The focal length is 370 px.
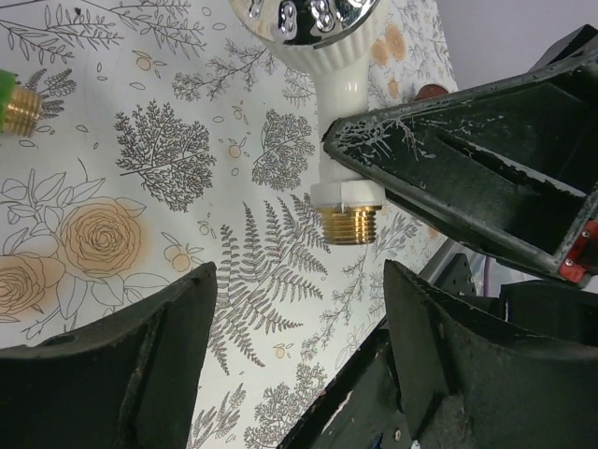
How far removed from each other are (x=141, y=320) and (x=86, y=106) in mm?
142

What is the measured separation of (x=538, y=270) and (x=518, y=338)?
4.8 cm

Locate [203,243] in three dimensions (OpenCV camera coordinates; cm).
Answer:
(-6.2, 1.1, 22.2)

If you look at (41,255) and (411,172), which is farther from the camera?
(41,255)

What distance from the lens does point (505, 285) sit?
1.193 ft

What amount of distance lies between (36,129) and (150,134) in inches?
2.09

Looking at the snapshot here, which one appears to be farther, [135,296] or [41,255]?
[135,296]

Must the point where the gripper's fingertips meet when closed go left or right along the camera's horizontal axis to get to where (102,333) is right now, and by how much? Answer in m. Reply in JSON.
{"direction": "left", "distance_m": 0.043}

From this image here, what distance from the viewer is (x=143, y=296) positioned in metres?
0.20

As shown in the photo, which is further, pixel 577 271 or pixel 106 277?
pixel 106 277

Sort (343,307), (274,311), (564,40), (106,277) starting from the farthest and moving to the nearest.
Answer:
(343,307)
(274,311)
(106,277)
(564,40)

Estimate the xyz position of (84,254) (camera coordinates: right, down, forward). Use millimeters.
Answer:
(-108, 14, 177)

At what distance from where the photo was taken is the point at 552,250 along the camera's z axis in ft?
0.36

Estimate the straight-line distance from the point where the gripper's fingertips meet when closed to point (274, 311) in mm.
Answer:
117

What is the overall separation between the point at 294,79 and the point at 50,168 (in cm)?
18.3

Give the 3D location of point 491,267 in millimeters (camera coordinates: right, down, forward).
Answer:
(272, 60, 529)

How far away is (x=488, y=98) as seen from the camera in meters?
0.12

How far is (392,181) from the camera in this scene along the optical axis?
0.390ft

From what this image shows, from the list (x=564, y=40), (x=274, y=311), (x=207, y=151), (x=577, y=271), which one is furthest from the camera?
(x=274, y=311)

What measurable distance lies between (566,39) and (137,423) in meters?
0.20

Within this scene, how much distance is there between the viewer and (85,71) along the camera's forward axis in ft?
0.60

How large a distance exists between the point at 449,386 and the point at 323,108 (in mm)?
91

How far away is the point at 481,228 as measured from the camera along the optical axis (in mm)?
117

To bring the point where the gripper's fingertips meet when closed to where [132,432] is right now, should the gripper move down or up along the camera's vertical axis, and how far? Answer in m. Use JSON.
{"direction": "down", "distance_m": 0.025}

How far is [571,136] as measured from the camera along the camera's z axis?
0.12 meters

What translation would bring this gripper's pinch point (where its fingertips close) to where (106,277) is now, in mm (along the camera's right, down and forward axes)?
(-98, 7, 35)

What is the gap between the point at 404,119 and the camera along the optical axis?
11.8cm
